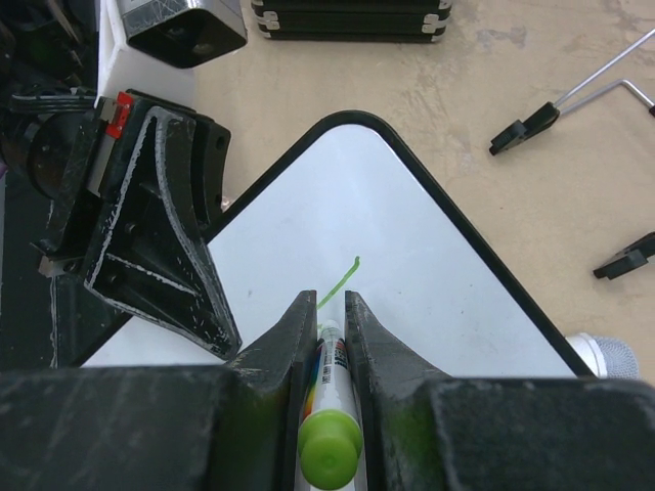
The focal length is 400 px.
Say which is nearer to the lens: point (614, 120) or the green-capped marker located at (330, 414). green-capped marker located at (330, 414)
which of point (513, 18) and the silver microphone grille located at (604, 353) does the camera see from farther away point (513, 18)
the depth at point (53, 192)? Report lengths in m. 0.200
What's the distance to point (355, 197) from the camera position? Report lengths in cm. 18.0
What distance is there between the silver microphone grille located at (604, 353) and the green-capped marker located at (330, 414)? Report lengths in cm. 29.8
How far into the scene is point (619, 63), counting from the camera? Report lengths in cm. 42.2
